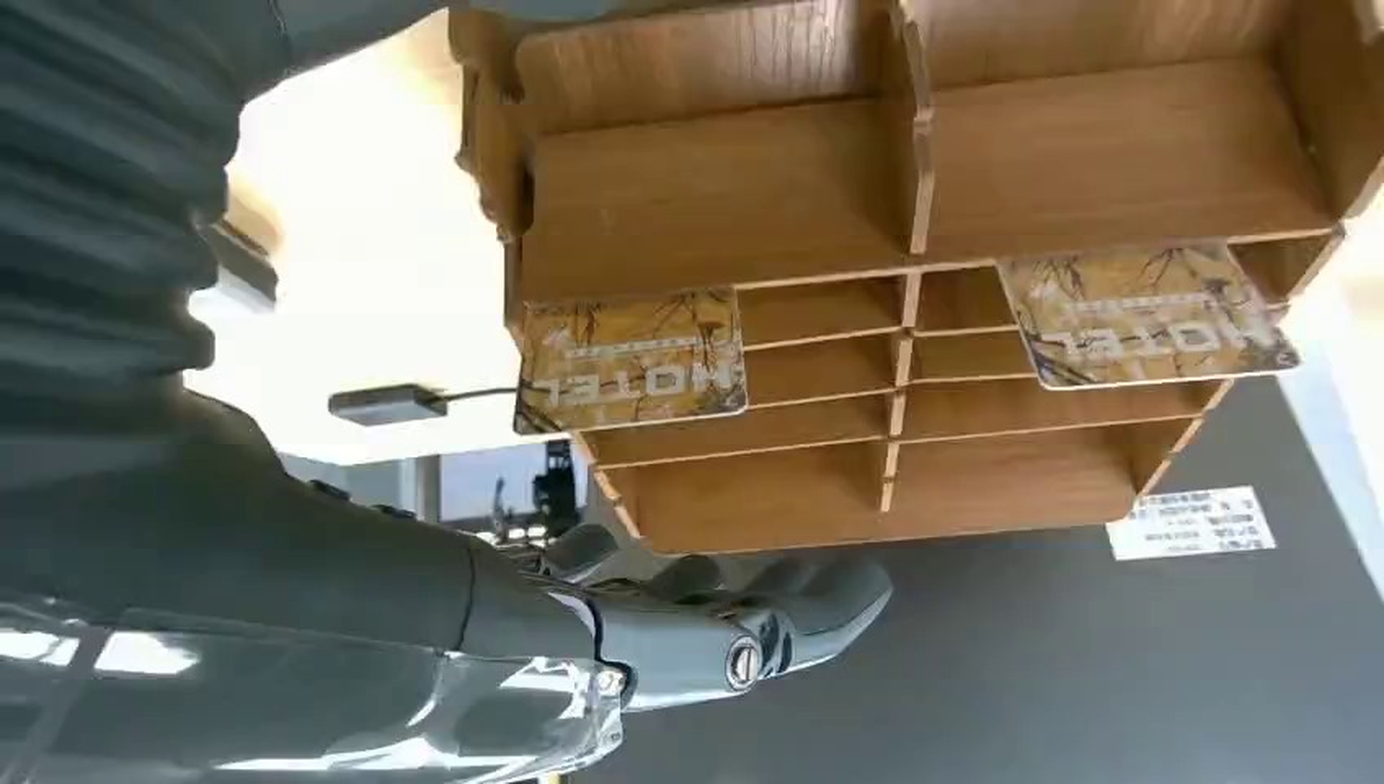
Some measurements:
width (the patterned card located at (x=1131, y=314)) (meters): 0.053
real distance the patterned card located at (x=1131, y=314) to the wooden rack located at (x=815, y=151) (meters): 0.088
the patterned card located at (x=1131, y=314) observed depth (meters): 0.162
